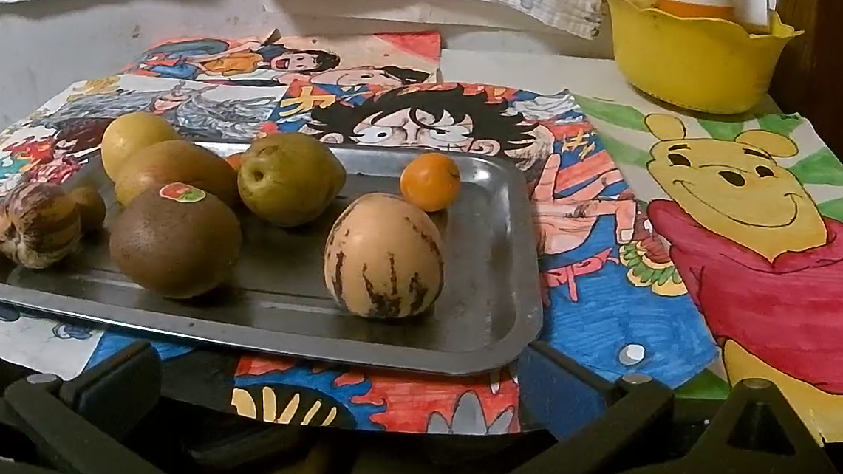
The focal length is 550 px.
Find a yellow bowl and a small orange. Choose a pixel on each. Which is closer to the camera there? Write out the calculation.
Yellow bowl: pixel (712, 66), depth ≈ 38.8 cm
Small orange: pixel (429, 182), depth ≈ 30.9 cm
Compare the depths: 30.9 < 38.8
Answer: small orange
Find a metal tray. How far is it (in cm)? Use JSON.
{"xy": [278, 306], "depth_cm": 25.9}
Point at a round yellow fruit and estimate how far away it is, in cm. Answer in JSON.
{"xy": [138, 129], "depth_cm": 34.0}
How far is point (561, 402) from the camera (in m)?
0.097
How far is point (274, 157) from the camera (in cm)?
29.0
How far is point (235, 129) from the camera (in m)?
0.446
